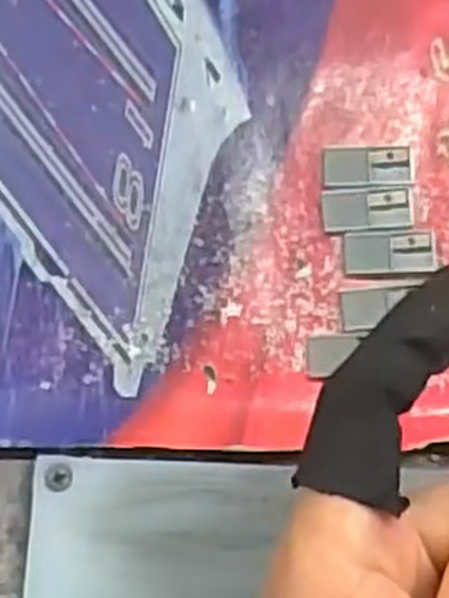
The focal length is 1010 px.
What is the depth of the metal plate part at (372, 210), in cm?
31.4
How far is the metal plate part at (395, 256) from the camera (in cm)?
31.4
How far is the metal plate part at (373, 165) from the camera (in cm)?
31.7
